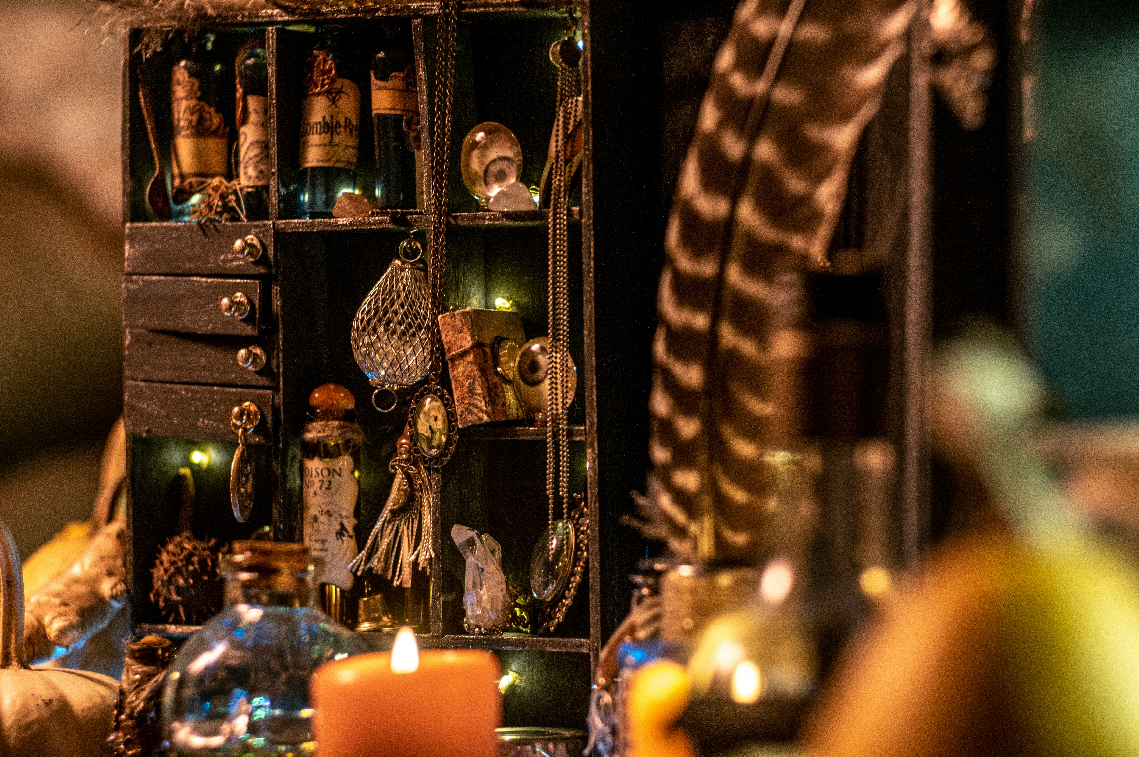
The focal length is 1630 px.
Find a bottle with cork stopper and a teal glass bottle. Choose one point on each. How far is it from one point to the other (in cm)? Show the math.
Bottle with cork stopper: pixel (330, 491), depth ≈ 83.7 cm
Teal glass bottle: pixel (197, 123), depth ≈ 84.7 cm
Gap in the image plane ≈ 20.3 cm
Depth gap = 84.7 − 83.7 = 1.0 cm
Total distance = √(gap in the image plane² + depth gap²) = √(20.3² + 1.0²) = 20.3 cm
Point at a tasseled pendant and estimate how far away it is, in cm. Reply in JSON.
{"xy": [403, 520], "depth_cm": 83.4}
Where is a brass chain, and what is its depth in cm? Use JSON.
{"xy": [559, 306], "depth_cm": 80.9}
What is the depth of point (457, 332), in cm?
80.9
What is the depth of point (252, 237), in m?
0.82
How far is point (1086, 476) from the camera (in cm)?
50.3
